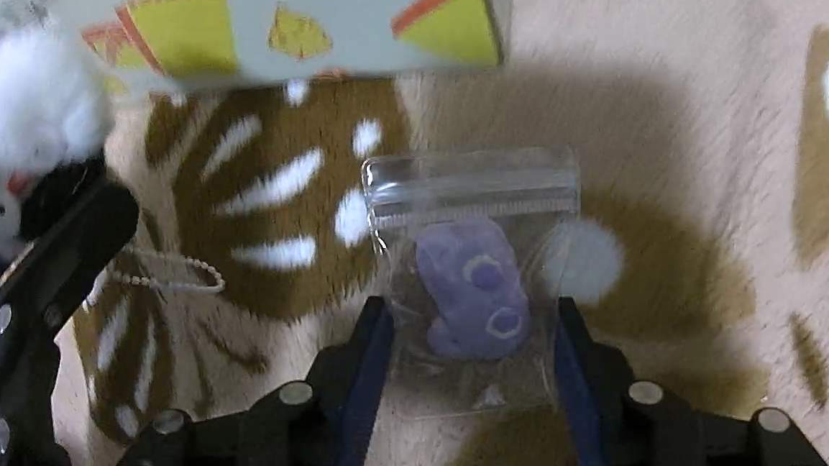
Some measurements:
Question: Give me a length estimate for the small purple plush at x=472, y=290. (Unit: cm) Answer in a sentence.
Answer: That's around 4.3 centimeters.

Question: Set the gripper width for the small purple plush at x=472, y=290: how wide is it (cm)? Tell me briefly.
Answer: About 2.8 centimeters.

